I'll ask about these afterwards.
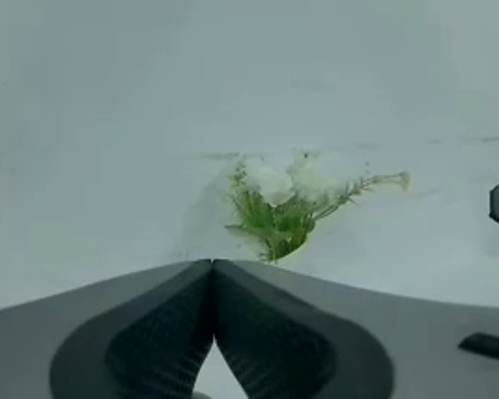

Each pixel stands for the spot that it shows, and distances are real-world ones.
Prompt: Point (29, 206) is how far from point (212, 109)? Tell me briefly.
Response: Roughly 12.6 inches.

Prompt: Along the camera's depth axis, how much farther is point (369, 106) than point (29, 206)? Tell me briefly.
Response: Roughly 6.8 inches farther from the camera.

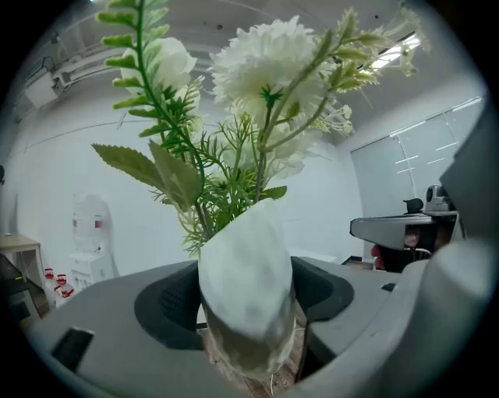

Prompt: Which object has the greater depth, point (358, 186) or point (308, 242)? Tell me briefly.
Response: Point (358, 186).

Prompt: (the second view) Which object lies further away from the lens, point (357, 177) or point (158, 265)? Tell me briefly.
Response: The more distant is point (357, 177).

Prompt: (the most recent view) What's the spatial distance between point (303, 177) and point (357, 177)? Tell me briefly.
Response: Around 75.0 inches, point to point.

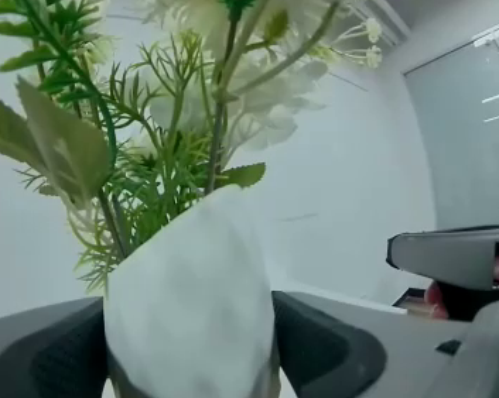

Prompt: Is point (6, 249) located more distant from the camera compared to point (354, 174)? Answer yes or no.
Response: no

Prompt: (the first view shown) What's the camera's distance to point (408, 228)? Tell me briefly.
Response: That's 23.8 inches.

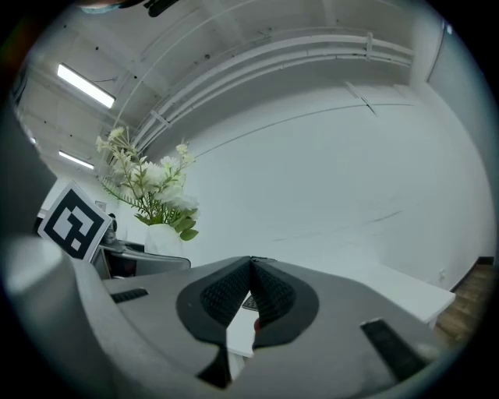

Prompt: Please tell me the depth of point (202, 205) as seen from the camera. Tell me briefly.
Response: Roughly 52.4 inches from the viewpoint.

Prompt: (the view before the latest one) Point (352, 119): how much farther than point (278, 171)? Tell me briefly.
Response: Around 22.5 inches, I think.

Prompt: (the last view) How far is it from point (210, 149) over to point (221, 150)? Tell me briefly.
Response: About 8.8 inches, straight-line.

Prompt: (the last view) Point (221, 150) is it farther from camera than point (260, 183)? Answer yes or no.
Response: yes

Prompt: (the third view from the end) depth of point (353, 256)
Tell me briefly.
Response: 83.4 inches.

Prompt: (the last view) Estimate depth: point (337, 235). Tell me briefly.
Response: About 29.2 inches.

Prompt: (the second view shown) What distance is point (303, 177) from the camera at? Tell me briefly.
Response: It's 69.2 inches away.

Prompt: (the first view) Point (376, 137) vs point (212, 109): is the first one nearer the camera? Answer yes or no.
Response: no

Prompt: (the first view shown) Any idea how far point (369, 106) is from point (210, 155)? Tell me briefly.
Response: My estimate is 13.3 inches.

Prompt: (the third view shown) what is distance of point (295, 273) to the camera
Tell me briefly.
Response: 50.0 inches.

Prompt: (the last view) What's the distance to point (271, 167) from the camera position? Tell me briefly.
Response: It's roughly 43.4 inches from the lens.

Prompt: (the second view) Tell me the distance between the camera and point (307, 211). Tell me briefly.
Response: Roughly 66.0 inches from the viewpoint.

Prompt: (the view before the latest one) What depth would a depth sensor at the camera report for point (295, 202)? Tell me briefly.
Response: About 52.1 inches from the camera.

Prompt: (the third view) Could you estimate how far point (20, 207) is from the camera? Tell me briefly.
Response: 21.6 inches from the camera.

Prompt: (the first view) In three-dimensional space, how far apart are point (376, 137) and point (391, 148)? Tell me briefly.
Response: approx 1.9 inches

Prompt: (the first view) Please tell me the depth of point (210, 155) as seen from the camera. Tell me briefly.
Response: The depth is 17.1 inches.

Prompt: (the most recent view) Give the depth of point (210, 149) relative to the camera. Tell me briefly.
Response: 60.7 inches.

